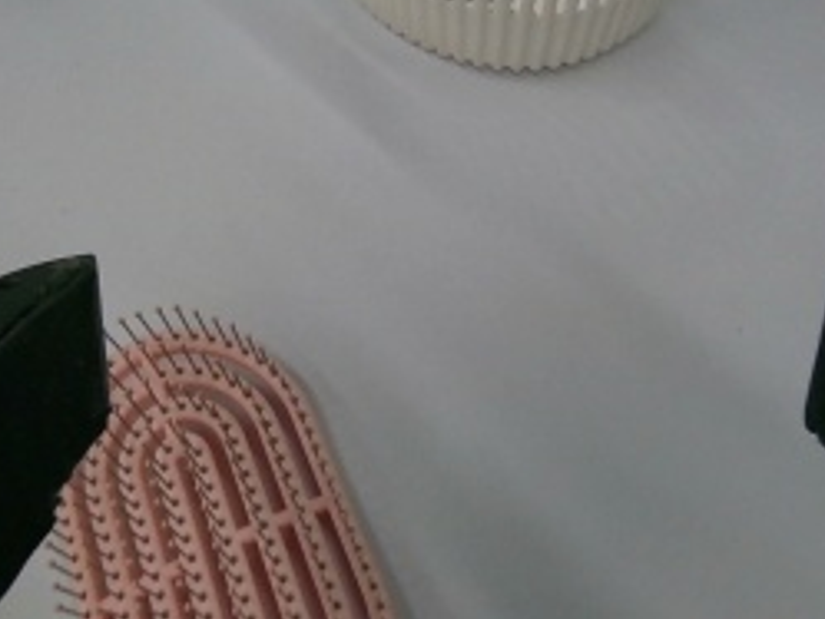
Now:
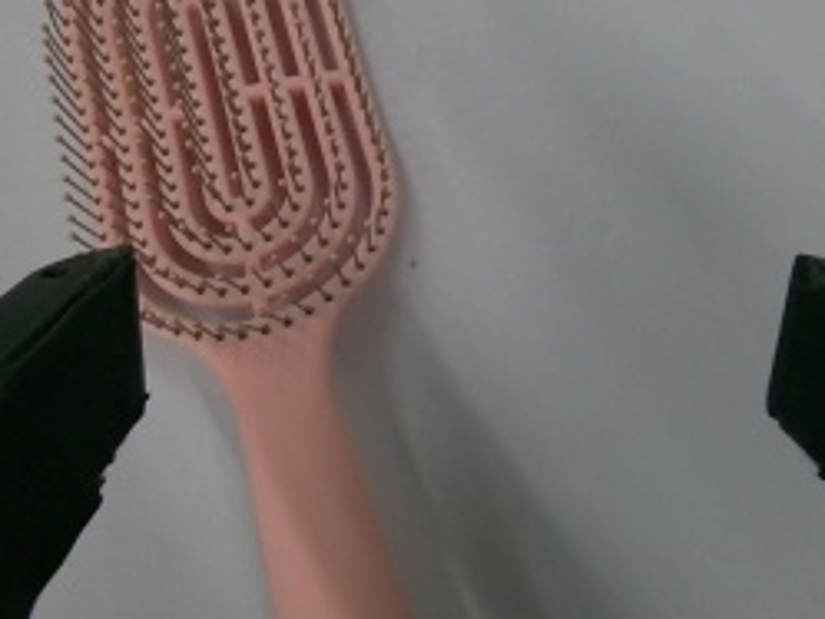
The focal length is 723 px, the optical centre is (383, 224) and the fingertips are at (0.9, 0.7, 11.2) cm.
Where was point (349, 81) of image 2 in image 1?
[333, 505]
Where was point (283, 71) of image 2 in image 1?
[270, 508]
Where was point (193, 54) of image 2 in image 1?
[184, 506]
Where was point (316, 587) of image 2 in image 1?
out of view
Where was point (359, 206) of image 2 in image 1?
out of view
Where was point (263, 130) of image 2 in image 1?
[258, 577]
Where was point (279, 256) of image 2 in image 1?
out of view
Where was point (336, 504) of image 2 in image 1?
out of view
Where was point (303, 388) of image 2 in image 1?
out of view
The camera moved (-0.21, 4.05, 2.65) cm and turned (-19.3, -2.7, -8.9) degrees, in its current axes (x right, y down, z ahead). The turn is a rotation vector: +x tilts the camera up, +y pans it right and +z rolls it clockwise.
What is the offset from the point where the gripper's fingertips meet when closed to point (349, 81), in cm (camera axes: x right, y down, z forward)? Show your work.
Match in image 1: (333, 505)
Lens distortion: small
With the camera's turn undone = (333, 505) rotated by (19.3, 2.7, 8.9) degrees = (348, 241)
Parallax in y = 241 - 81 = 160 px
Pixels from centre = 241 - 224 = 17 px
Depth = (focal length * move down - pixels from centre * move ahead) / parallax = (723 * 4.05 - 17 * 2.65) / 160 = (2928.15 - 45.05) / 160 = 2883.1 / 160 = 18.0 cm
Right of the camera = (x - centre x) * depth / focal length = (349 - 383) * 18.0 / 723 = -0.8 cm
Down from the camera = (y - centre y) * depth / focal length = (81 - 224) * 18.0 / 723 = -3.6 cm
From the fingertips = (right, down, depth) - fingertips = (-0.8, -3.6, 18.0) - (0.9, 0.7, 11.2) = (-1.7, -4.3, 6.8) cm
If I closed now, would that point be between the fingertips? no
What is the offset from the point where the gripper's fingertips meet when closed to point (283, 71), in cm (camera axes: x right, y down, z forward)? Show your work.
Match in image 1: (270, 508)
Lens distortion: small
With the camera's turn undone = (270, 508) rotated by (19.3, 2.7, 8.9) degrees = (290, 235)
Parallax in y = 235 - 71 = 164 px
Pixels from centre = 235 - 224 = 11 px
Depth = (focal length * move down - pixels from centre * move ahead) / parallax = (723 * 4.05 - 11 * 2.65) / 164 = (2928.15 - 29.15) / 164 = 2899 / 164 = 17.7 cm
Right of the camera = (x - centre x) * depth / focal length = (283 - 383) * 17.7 / 723 = -2.4 cm
Down from the camera = (y - centre y) * depth / focal length = (71 - 224) * 17.7 / 723 = -3.7 cm
From the fingertips = (right, down, depth) - fingertips = (-2.4, -3.7, 17.7) - (0.9, 0.7, 11.2) = (-3.3, -4.4, 6.5) cm
If I closed now, would that point be between the fingertips? no
